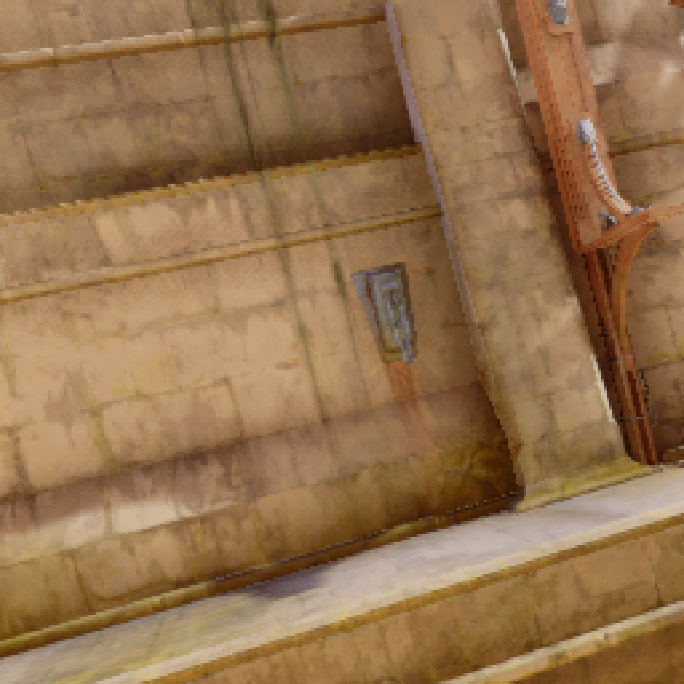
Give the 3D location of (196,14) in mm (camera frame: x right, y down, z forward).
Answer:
(-1339, -3150, 9103)

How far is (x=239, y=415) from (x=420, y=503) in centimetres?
196

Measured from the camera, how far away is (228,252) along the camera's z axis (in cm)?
856

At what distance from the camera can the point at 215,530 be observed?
8.00 metres

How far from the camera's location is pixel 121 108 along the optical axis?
892 centimetres

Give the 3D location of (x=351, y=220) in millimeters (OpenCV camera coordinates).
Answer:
(148, -1186, 8854)

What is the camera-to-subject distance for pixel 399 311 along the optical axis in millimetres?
8553

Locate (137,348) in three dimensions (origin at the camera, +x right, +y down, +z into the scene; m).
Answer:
(-1.86, 0.11, 8.50)

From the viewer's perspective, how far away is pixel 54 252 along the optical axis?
28.0ft

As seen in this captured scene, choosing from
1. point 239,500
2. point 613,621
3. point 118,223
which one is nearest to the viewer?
point 613,621

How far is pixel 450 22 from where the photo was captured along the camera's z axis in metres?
8.98

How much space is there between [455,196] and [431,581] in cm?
419

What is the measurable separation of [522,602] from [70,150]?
6.02 metres

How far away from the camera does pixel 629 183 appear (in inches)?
350

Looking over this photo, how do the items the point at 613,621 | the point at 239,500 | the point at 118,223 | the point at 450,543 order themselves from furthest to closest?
the point at 118,223
the point at 239,500
the point at 450,543
the point at 613,621

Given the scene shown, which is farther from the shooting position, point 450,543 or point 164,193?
point 164,193

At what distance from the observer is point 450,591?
574cm

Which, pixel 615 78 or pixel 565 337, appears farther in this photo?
pixel 615 78

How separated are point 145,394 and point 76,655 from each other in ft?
8.31

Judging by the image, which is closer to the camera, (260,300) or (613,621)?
(613,621)

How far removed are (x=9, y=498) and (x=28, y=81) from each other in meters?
3.89

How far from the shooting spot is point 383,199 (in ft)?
29.2

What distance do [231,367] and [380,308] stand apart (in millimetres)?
1558
